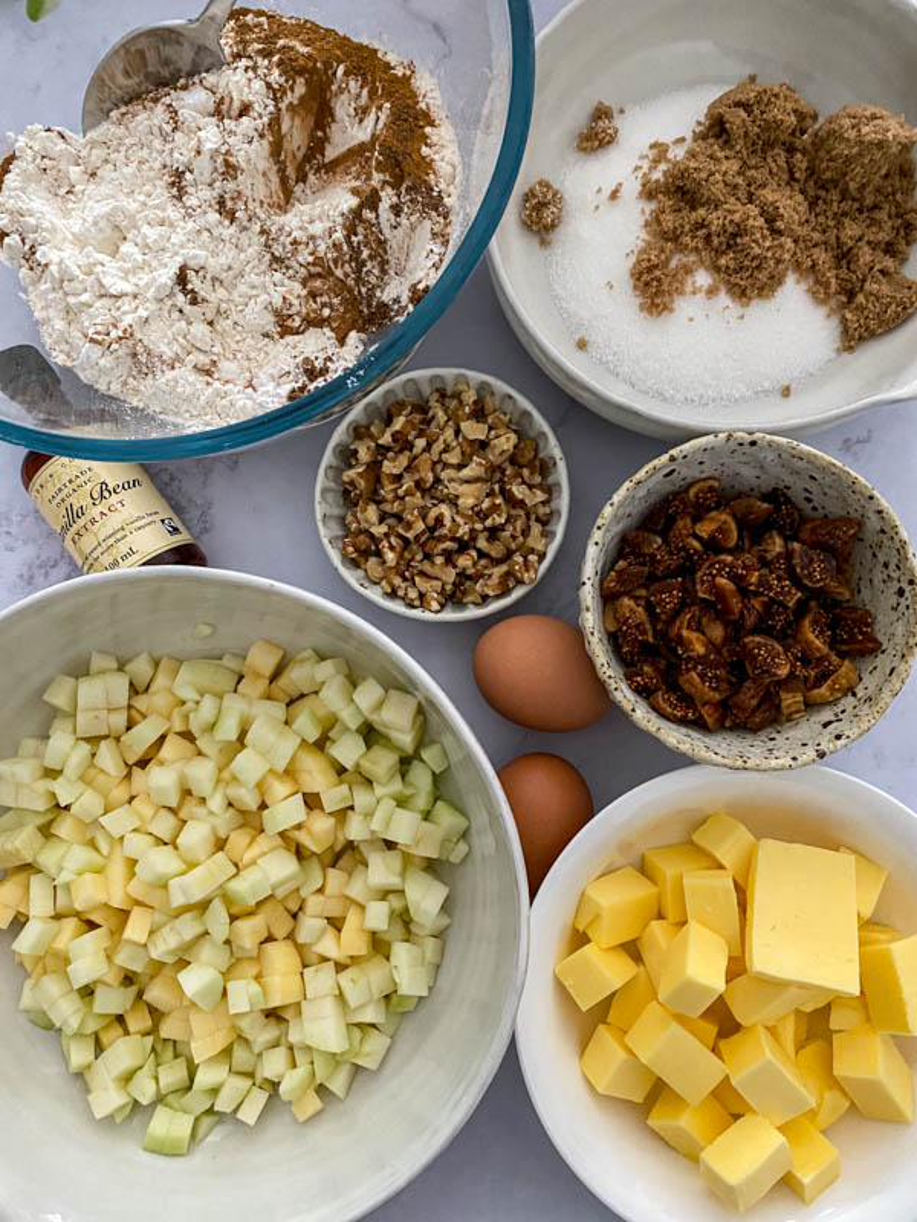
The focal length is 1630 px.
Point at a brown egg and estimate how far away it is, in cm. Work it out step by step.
Position in the image: (544, 808)
Edge pixels: (534, 894), (543, 753)
Size in the image = sqrt((543 - 534)^2 + (894 - 753)^2) = 141 px
True size ≈ 5.5 cm
Depth = focal length * true size / size in the image = 1630 * 5.5 / 141 = 63.6 cm
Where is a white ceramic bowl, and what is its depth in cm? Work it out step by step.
Position in the image: (419, 391)
Edge pixels: (318, 532), (554, 437)
Size in the image = sqrt((554 - 318)^2 + (532 - 437)^2) = 254 px
True size ≈ 10.2 cm
Depth = focal length * true size / size in the image = 1630 * 10.2 / 254 = 65.5 cm
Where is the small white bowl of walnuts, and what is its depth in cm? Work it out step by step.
Position in the image: (443, 495)
Edge pixels: (330, 559), (554, 434)
Size in the image = sqrt((554 - 330)^2 + (559 - 434)^2) = 257 px
True size ≈ 10.2 cm
Depth = focal length * true size / size in the image = 1630 * 10.2 / 257 = 64.7 cm
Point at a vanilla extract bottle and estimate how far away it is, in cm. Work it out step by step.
Position in the image: (107, 514)
Edge pixels: (22, 468), (205, 564)
Size in the image = sqrt((205 - 22)^2 + (564 - 468)^2) = 207 px
True size ≈ 8.2 cm
Depth = focal length * true size / size in the image = 1630 * 8.2 / 207 = 64.6 cm
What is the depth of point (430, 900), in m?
0.623
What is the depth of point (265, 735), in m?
0.621
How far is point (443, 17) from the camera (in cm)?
59.2
